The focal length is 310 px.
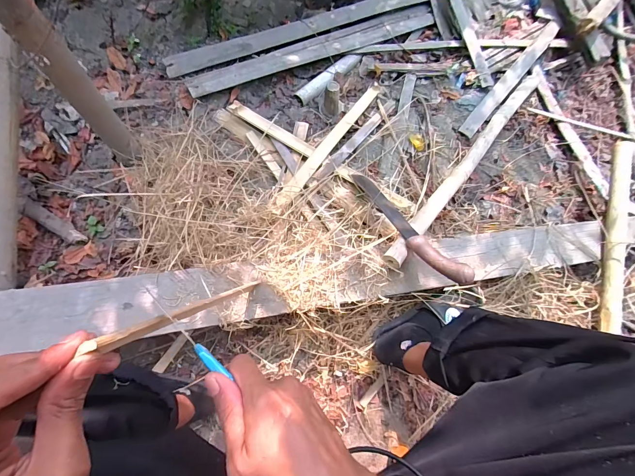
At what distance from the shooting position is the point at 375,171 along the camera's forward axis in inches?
34.00

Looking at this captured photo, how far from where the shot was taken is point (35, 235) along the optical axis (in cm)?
75.8

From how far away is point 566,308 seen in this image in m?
0.739

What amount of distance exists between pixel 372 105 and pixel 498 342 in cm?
76.4

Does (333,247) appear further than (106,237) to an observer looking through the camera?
No

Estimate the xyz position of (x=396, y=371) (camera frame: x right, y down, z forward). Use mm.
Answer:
(179, 303, 711)

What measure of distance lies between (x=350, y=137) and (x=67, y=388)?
0.875 m

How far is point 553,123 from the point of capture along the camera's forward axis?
1.017 meters

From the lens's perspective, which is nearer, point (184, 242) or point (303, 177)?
point (184, 242)

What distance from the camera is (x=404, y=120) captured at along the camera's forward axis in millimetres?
927

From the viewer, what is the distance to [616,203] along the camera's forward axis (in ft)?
2.519

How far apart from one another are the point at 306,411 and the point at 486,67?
3.816 ft

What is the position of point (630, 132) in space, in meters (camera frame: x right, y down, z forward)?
(1.001, -0.338, 1.007)

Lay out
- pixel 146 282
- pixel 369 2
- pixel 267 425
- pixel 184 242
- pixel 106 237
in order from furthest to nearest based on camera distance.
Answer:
pixel 369 2 → pixel 106 237 → pixel 184 242 → pixel 146 282 → pixel 267 425

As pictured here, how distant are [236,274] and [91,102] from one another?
1.589 ft

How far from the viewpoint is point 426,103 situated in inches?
38.27

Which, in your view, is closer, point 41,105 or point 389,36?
point 41,105

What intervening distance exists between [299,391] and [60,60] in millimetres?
707

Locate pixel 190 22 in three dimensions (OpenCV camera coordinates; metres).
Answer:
(-0.405, -0.690, 1.008)

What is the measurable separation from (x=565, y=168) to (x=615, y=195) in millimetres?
200

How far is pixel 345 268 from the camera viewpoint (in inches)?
24.66

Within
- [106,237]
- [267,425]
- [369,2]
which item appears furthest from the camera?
[369,2]

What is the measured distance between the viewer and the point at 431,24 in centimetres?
111.6
